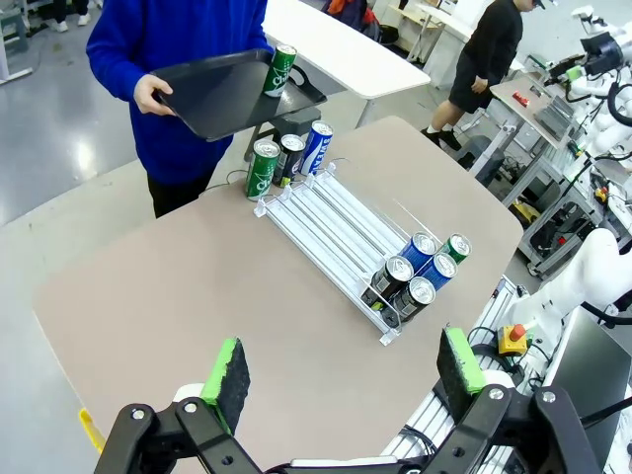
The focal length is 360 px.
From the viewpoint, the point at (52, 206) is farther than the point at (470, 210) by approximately 21.0 inches.
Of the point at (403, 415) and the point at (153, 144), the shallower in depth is the point at (403, 415).
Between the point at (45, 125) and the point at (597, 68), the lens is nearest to the point at (597, 68).
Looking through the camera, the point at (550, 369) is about 33.4 inches away.
